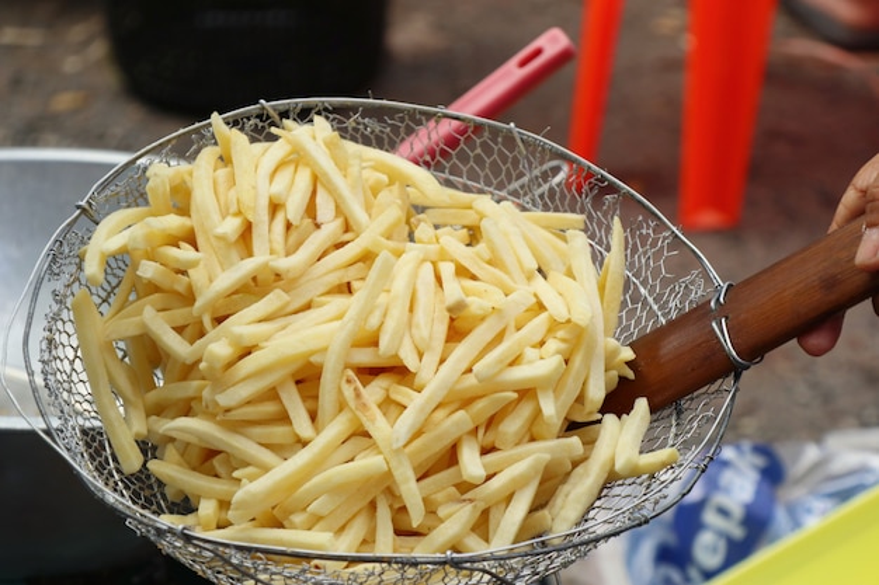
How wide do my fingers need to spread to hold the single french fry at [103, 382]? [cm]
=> 0.8 cm
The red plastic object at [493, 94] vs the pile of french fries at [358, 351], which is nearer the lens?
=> The pile of french fries
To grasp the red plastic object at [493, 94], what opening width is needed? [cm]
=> 1.9 cm
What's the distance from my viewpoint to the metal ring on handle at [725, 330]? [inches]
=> 30.4 in
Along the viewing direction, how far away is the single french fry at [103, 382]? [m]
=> 0.740 m
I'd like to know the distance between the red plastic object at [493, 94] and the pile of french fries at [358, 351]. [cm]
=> 24.0 cm
